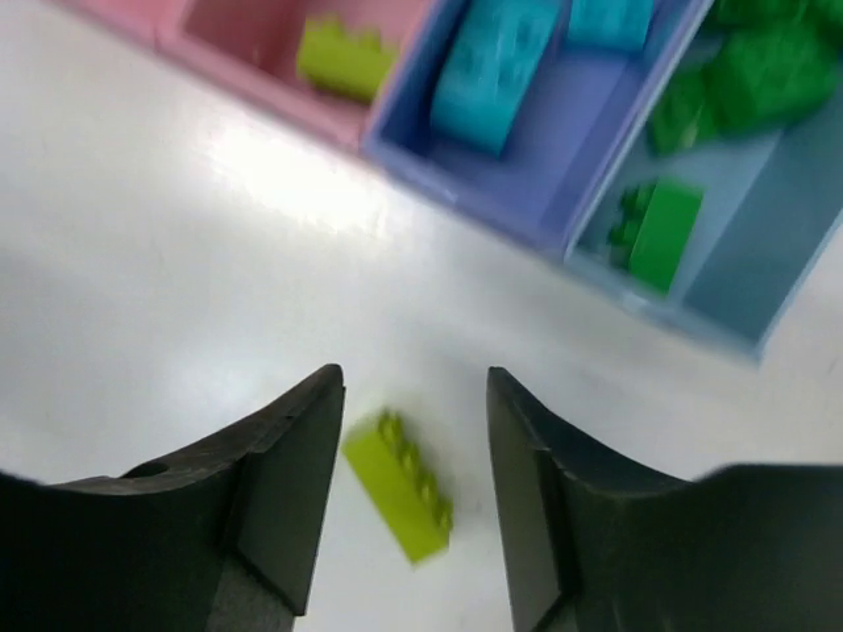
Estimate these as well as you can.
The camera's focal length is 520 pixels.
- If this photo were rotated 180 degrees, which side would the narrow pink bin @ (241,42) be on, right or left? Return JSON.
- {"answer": "right"}
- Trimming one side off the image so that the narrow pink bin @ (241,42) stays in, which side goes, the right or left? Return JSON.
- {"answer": "right"}
